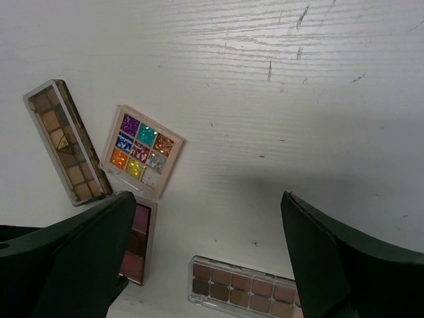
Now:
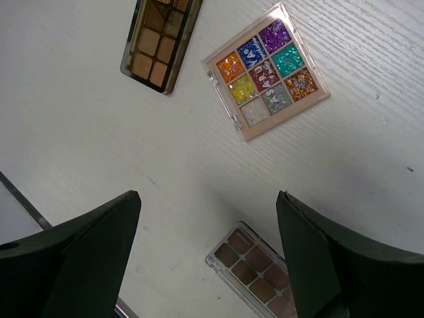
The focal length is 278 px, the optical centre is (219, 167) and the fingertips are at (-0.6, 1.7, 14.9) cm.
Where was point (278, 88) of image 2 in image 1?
[152, 155]
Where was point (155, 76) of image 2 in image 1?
[94, 191]
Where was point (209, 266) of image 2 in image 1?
[194, 303]
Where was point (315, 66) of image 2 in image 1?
[163, 129]
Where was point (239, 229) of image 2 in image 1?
[195, 263]
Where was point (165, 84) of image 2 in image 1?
[104, 191]
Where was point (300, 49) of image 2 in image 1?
[148, 124]
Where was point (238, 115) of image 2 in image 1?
[143, 186]
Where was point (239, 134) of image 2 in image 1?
[151, 197]
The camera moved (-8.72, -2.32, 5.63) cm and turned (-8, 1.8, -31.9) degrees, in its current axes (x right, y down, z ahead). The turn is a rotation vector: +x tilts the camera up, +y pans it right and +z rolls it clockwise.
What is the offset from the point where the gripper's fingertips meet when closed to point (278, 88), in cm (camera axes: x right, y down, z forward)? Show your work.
In image 1: (152, 155)
Lens distortion: small
With the camera's turn undone = (152, 155) rotated by (8, -1.8, 31.9) degrees = (169, 80)
Disparity in x = 169 - 278 = -109 px
Pixels from centre = 169 - 219 = -50 px
Depth = (focal length * move right - pixels from centre * move ahead) / disparity = (278 * (-8.72) - (-50) * 5.63) / (-109) = (-2424.16 - (-281.5)) / (-109) = -2142.66 / (-109) = 19.7 cm
Right of the camera = (x - centre x) * depth / focal length = (278 - 219) * 19.7 / 278 = 4.2 cm
Down from the camera = (y - centre y) * depth / focal length = (88 - 167) * 19.7 / 278 = -5.6 cm
From the fingertips = (right, down, depth) - fingertips = (4.2, -5.6, 19.7) - (-0.6, 1.7, 14.9) = (4.8, -7.3, 4.8) cm
Between the fingers? no
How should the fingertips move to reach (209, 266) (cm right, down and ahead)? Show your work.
In image 1: (194, 303)
Lens distortion: small
With the camera's turn undone = (194, 303) rotated by (8, -1.8, 31.9) degrees = (132, 226)
Disparity in x = 132 - 209 = -77 px
Pixels from centre = 132 - 219 = -87 px
Depth = (focal length * move right - pixels from centre * move ahead) / disparity = (278 * (-8.72) - (-87) * 5.63) / (-77) = (-2424.16 - (-489.81)) / (-77) = -1934.35 / (-77) = 25.1 cm
Right of the camera = (x - centre x) * depth / focal length = (209 - 219) * 25.1 / 278 = -0.9 cm
Down from the camera = (y - centre y) * depth / focal length = (266 - 167) * 25.1 / 278 = 8.9 cm
From the fingertips = (right, down, depth) - fingertips = (-0.9, 8.9, 25.1) - (-0.6, 1.7, 14.9) = (-0.3, 7.2, 10.2) cm
Between the fingers? no
